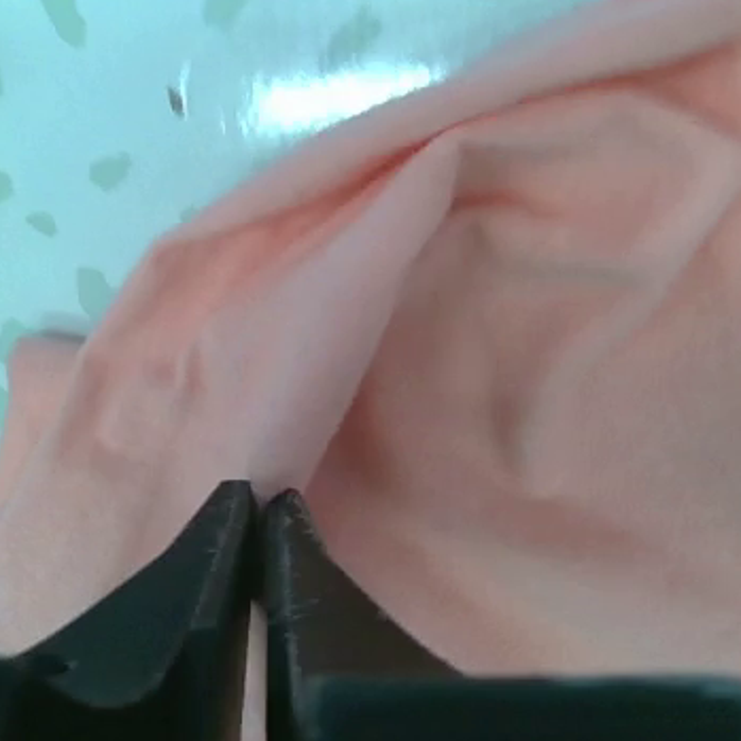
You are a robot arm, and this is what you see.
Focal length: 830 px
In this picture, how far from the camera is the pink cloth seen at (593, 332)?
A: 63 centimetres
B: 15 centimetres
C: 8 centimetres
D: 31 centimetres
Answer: B
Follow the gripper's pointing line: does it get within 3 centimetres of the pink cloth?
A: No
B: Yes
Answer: A
